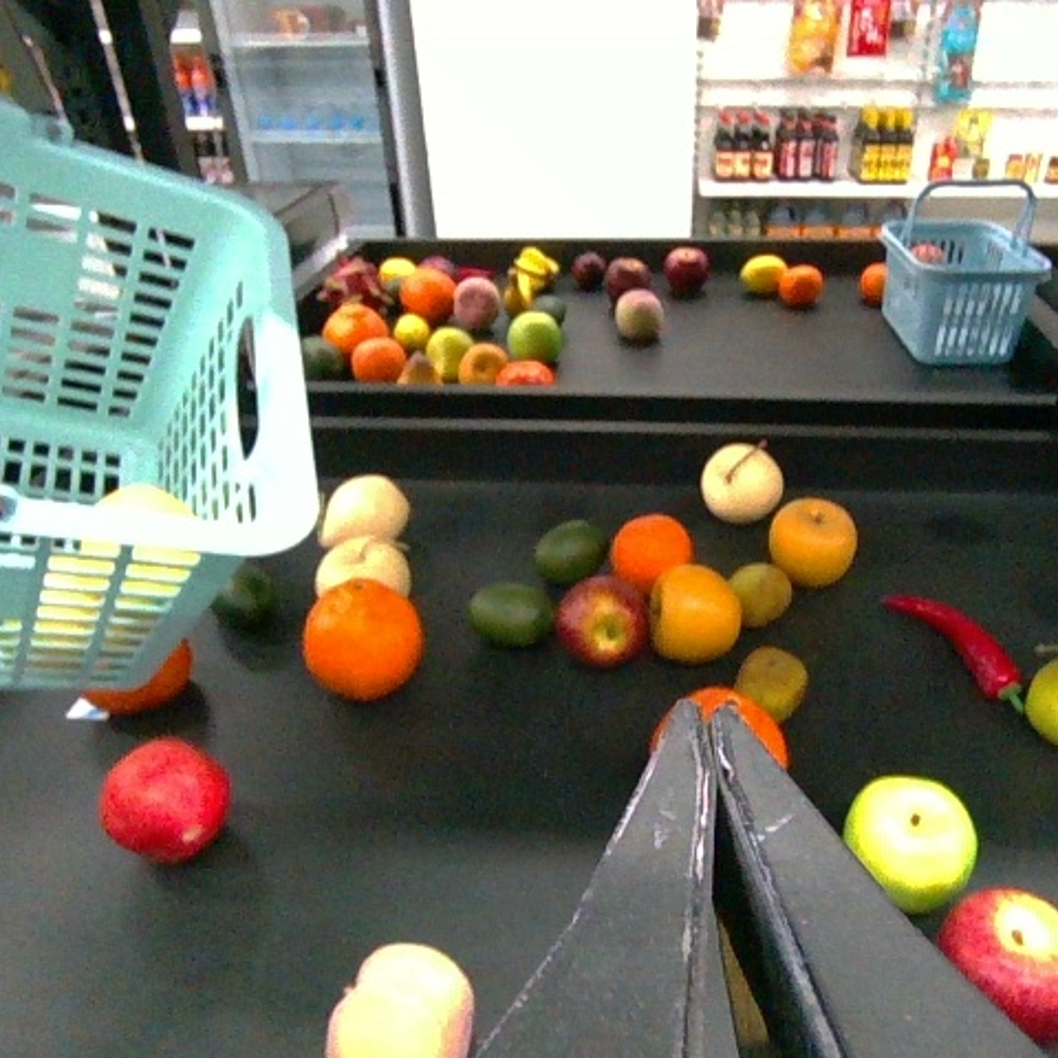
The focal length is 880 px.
true width of the orange located at x=364, y=633: 9.6 centimetres
camera range to the red apple located at x=1010, y=942: 48.2 centimetres
farther item, the orange located at x=364, y=633 vs the small blue basket located at x=957, y=309: the small blue basket
